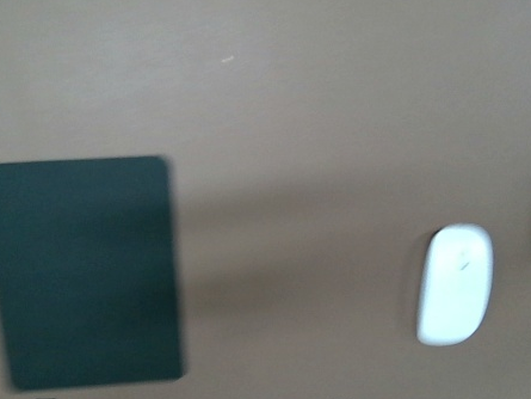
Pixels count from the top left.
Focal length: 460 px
- If the camera turned away from the mouse by mistake, from which edge of the view would the mouse leave, left or right?
- Right.
- In an upside-down mirrored copy of this picture, flipped only top to bottom, which half holds the mouse: left or right?
- Right.
